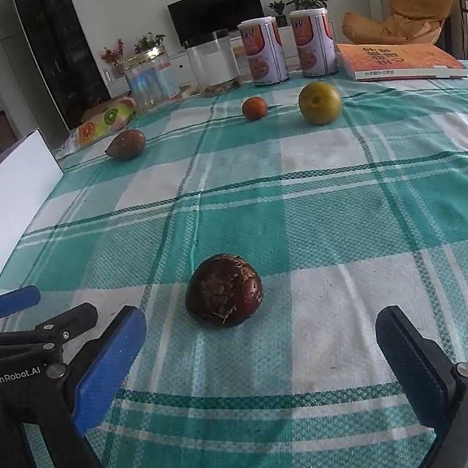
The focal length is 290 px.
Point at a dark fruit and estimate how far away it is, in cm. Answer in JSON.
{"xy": [225, 290], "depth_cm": 14.5}
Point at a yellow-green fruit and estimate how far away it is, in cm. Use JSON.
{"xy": [319, 99], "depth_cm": 27.9}
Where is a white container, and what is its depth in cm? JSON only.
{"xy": [311, 27], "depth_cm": 37.7}
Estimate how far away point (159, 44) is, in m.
2.369
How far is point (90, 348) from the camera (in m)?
0.077
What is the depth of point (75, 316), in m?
0.158
